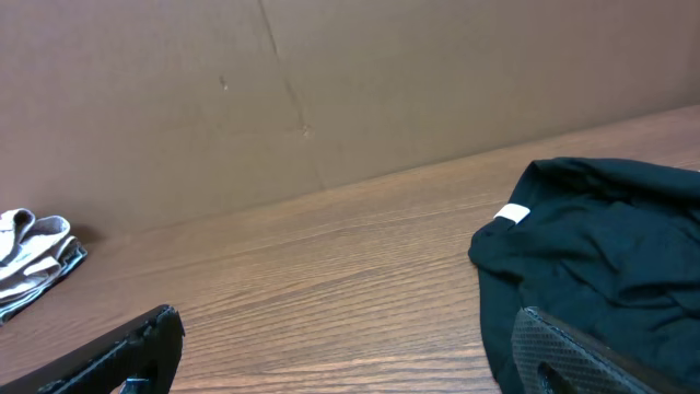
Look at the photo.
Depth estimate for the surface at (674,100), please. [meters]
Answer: 0.553 m
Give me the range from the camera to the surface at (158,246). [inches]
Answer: 25.1 in
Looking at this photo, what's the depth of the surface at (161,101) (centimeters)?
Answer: 58.5 cm
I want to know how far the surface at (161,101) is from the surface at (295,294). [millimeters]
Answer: 409 mm
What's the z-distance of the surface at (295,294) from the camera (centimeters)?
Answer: 40.7 cm
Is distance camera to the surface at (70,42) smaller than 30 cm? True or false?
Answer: False
